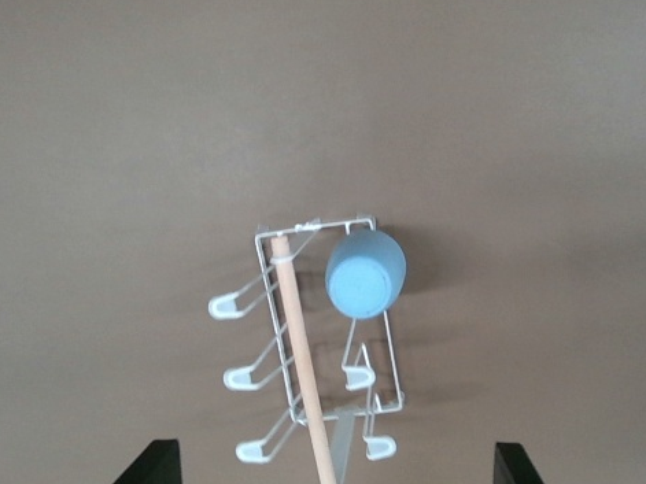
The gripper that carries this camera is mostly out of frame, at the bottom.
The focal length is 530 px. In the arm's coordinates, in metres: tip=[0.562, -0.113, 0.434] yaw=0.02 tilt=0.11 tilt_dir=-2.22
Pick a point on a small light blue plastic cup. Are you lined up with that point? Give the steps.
Small light blue plastic cup: pixel (368, 261)
Going straight down, the gripper lands at: (382, 288)
Gap right in the image ≈ -0.011 m
Gap up in the image ≈ 0.022 m
Image right, in the arm's axes = (cos(yaw), sin(yaw)) = (cos(0.02), sin(0.02)) = (1.000, 0.020)
Image up, in the arm's axes = (-sin(yaw), cos(yaw)) = (-0.020, 1.000)
Move = gap right × image right + gap up × image up = -0.011 × (1.000, 0.020) + 0.022 × (-0.020, 1.000) = (-0.011, 0.022) m
New position = tip + move = (0.562, -0.113) + (-0.011, 0.022) = (0.551, -0.091) m
Distance to move = √((-0.011)² + 0.022²) = 0.025 m
Lined up (within 0.02 m)? 0.025 ≥ 0.02, so no
